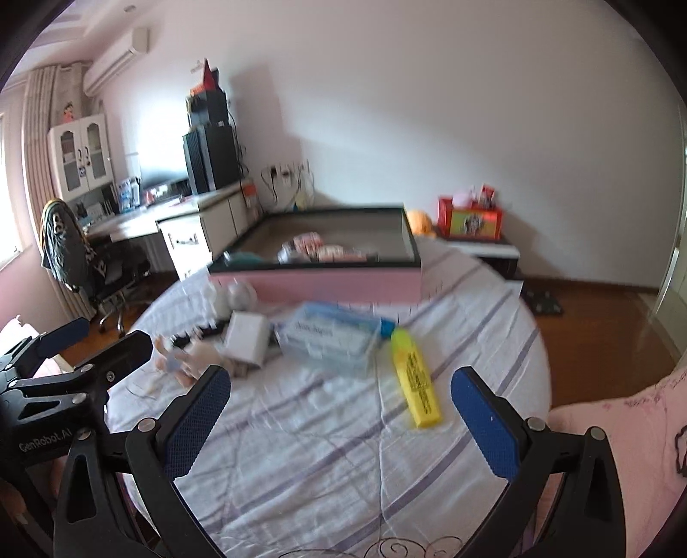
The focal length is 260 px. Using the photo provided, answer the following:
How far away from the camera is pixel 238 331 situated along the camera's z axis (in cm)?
25.0

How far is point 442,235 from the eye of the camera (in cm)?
124.4

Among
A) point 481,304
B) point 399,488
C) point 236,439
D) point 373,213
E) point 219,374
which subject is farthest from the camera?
point 373,213

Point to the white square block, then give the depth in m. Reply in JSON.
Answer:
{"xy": [249, 338], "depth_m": 0.245}

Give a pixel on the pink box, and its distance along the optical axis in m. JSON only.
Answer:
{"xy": [317, 283], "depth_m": 0.316}

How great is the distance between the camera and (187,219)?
3.440ft

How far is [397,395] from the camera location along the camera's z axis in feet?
0.68

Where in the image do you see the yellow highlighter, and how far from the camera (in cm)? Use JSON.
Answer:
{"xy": [417, 386], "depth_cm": 19.9}

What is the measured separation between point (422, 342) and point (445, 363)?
0.04 meters

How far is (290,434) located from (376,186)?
140.1 cm

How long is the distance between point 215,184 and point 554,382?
1896 mm

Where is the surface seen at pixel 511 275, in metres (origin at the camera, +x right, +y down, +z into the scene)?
(0.860, -0.090, 1.118)

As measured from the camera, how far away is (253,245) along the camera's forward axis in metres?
0.45

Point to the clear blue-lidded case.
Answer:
(331, 338)

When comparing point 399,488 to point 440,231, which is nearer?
point 399,488

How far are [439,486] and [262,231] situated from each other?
49.0cm

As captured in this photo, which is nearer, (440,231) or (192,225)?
(192,225)

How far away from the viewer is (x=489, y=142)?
1098 mm

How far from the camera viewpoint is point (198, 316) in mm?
323

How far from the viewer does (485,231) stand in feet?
3.89

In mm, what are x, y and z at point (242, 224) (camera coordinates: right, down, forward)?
(-540, -391, 1387)
